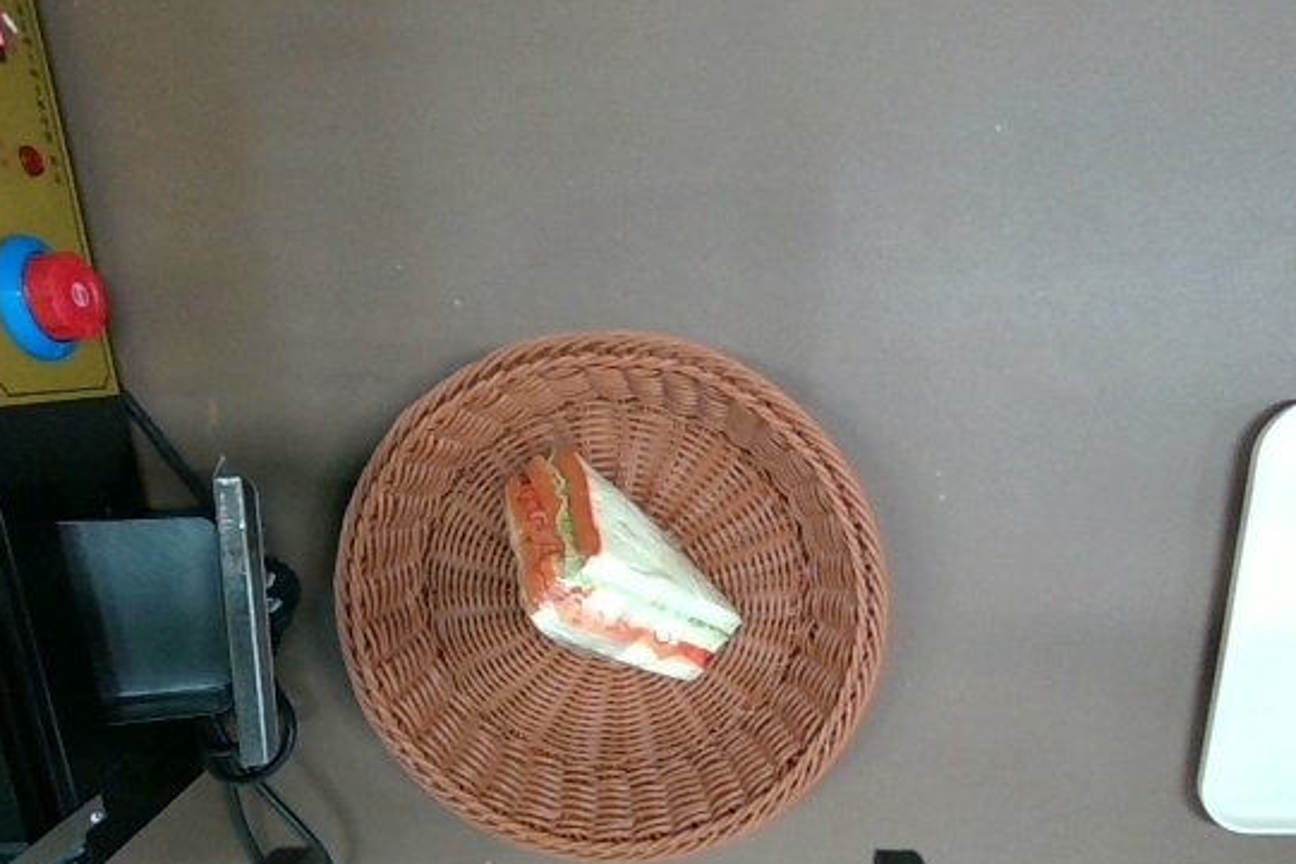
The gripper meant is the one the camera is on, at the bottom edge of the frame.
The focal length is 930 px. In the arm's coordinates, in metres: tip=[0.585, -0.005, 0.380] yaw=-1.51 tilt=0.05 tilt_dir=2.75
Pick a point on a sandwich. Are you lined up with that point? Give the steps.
Sandwich: pixel (614, 575)
Where the gripper would land: (661, 535)
Gap right in the image ≈ -0.018 m
Gap up in the image ≈ -0.006 m
Image right, in the arm's axes = (cos(yaw), sin(yaw)) = (cos(-1.51), sin(-1.51)) = (0.061, -0.998)
Image up, in the arm's axes = (-sin(yaw), cos(yaw)) = (0.998, 0.061)
Move = gap right × image right + gap up × image up = -0.018 × (0.061, -0.998) + (-0.006) × (0.998, 0.061) = (-0.007, 0.018) m
Target = tip + move = (0.585, -0.005) + (-0.007, 0.018) = (0.578, 0.013) m
Length of the move = √((-0.007)² + 0.018²) = 0.019 m
Lined up (within 0.02 m)? 0.019 < 0.02, so yes
